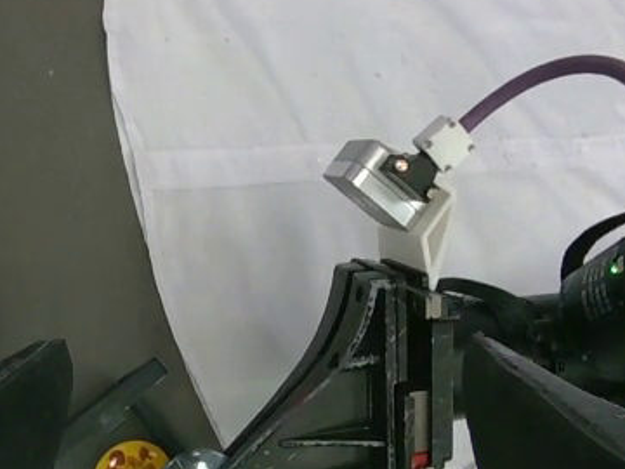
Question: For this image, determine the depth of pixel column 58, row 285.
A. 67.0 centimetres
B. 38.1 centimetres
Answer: B.

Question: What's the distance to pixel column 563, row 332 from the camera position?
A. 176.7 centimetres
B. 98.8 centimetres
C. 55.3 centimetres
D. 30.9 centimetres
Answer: D.

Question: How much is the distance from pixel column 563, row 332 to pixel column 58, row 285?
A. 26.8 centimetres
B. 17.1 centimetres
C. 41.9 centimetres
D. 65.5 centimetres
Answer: A.

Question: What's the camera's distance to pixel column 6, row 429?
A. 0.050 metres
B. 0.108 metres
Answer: B.

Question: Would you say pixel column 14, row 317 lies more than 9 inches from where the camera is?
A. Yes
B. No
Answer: A.

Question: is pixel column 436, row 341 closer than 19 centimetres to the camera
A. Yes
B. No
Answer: B.

